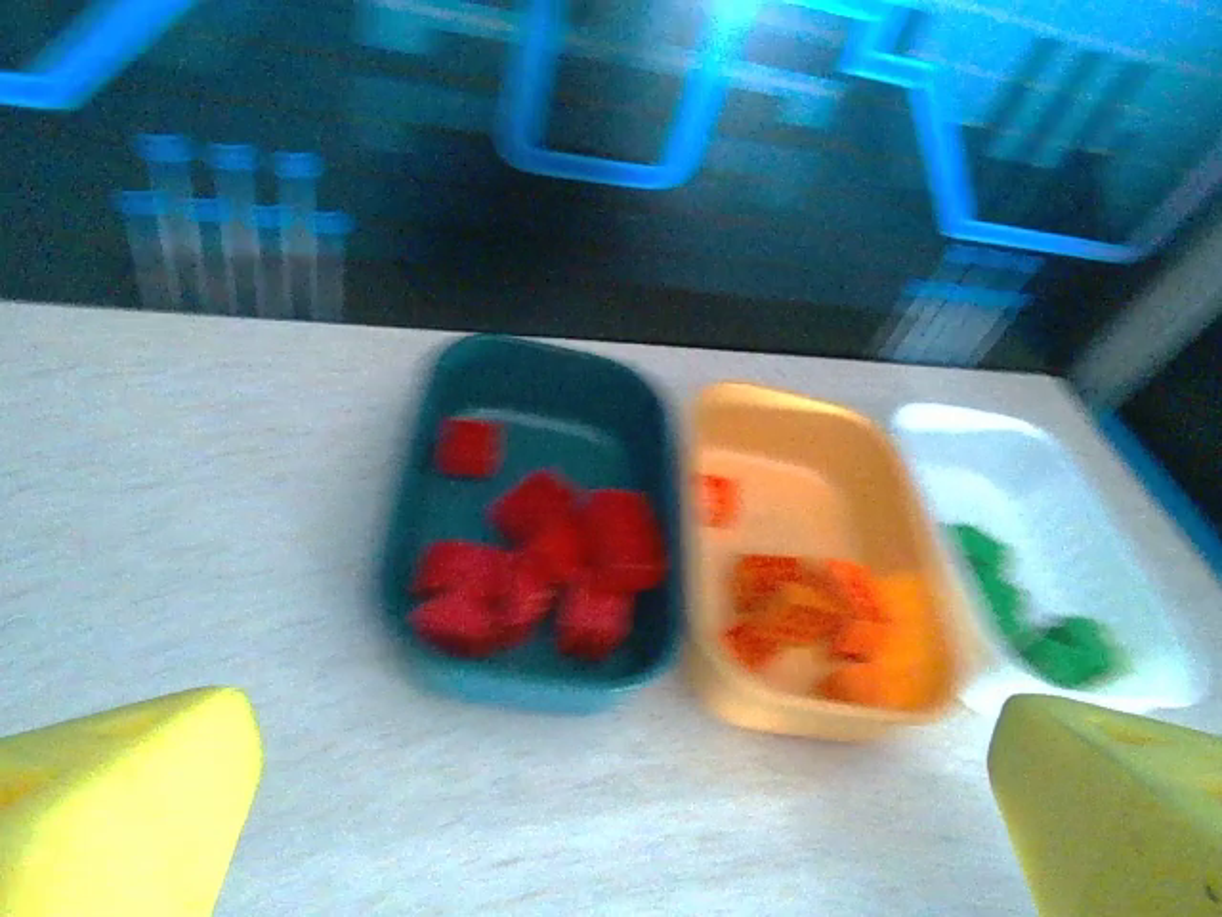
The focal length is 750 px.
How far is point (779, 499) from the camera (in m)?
0.557
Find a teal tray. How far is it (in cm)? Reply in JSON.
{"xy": [583, 419], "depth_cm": 54.2}
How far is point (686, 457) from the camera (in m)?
0.481
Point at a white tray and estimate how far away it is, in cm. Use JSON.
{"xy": [990, 472], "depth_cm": 62.8}
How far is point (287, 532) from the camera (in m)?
0.438
